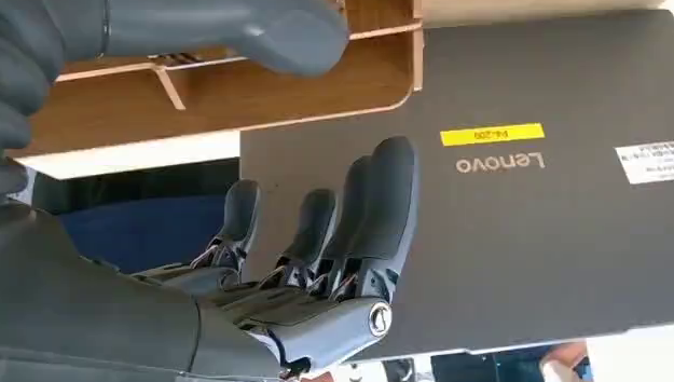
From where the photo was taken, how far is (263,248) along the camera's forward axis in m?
0.298

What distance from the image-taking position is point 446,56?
36.4cm

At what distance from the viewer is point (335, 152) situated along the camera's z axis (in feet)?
1.072

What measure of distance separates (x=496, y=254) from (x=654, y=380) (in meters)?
0.989

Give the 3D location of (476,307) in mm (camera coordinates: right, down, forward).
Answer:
(83, 69, 274)

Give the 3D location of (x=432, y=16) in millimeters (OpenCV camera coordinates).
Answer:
(76, -137, 369)

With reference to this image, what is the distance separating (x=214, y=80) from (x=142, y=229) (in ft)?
1.655

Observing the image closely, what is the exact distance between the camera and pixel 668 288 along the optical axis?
27.5 centimetres

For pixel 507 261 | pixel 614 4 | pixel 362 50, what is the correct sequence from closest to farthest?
pixel 362 50, pixel 507 261, pixel 614 4

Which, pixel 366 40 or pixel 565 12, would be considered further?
pixel 565 12

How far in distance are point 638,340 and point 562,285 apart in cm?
95.3

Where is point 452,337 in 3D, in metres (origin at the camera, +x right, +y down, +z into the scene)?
(0.067, 0.085, 0.267)

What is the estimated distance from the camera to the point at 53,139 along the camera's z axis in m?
0.202

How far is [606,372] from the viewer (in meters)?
1.063

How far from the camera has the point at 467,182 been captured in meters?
0.313

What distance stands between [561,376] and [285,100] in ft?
4.220

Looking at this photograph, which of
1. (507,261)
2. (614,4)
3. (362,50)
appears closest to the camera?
(362,50)

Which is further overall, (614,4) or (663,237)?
(614,4)

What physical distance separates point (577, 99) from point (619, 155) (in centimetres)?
5.2

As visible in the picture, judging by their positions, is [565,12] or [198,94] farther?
[565,12]

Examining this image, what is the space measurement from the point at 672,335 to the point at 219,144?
101.7 cm

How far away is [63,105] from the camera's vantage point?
20.8cm

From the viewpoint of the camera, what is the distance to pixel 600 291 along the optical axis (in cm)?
27.5
